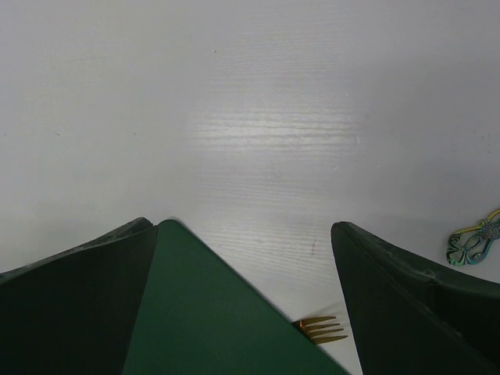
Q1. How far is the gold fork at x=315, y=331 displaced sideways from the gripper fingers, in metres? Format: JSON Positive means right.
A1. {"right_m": 0.061}

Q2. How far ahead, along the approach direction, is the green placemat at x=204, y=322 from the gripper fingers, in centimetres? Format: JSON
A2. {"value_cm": 0.8}

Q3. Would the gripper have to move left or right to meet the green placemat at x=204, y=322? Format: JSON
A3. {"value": "left"}

